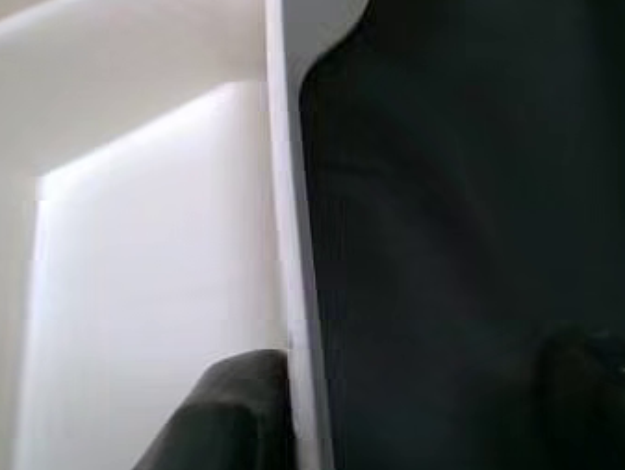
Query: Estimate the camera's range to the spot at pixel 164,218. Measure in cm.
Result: 13.9 cm.
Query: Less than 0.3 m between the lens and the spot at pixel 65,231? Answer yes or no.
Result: Yes.
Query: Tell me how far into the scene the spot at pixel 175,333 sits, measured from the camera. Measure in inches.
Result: 4.9 in.
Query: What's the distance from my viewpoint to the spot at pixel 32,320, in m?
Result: 0.135 m.
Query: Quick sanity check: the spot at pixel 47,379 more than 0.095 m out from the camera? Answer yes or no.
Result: Yes.
